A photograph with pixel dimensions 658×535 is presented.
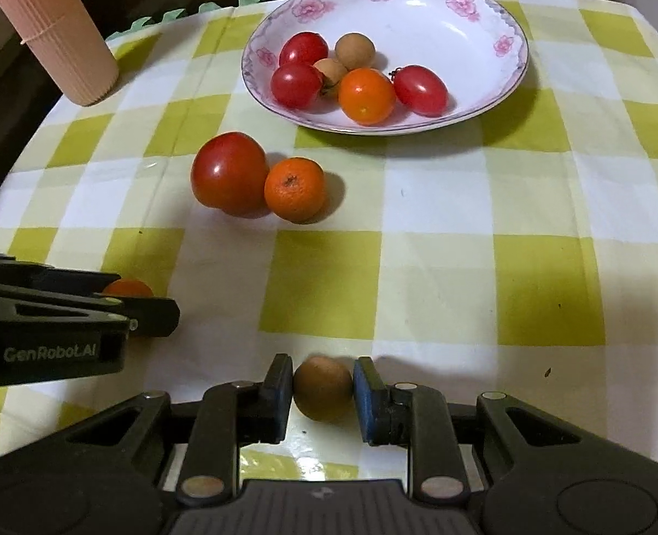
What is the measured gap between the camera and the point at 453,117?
7.19 inches

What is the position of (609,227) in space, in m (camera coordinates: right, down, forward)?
(0.149, -0.021, 0.179)

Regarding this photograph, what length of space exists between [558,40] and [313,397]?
30.2 cm

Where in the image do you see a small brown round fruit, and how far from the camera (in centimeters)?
[322,387], 13.5 centimeters

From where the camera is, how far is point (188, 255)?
218 mm

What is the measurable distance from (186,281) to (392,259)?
0.356ft

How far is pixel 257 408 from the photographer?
0.10m

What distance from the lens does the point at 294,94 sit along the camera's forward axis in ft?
0.70

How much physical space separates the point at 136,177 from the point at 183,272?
91 millimetres

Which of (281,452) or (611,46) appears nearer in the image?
(281,452)

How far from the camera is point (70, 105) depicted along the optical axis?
31.3cm

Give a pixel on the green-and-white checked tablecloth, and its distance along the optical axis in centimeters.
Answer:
(563, 197), 19.1 centimeters

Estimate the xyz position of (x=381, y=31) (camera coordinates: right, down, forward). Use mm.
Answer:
(39, -174, 264)

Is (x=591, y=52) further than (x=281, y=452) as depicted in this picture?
Yes

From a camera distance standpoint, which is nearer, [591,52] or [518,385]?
[518,385]

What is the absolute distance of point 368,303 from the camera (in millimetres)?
190

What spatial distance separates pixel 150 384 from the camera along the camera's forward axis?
0.19 m

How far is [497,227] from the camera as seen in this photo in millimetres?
193

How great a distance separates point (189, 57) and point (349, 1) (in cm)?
14.3

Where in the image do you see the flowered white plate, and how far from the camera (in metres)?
(476, 34), 0.237 metres
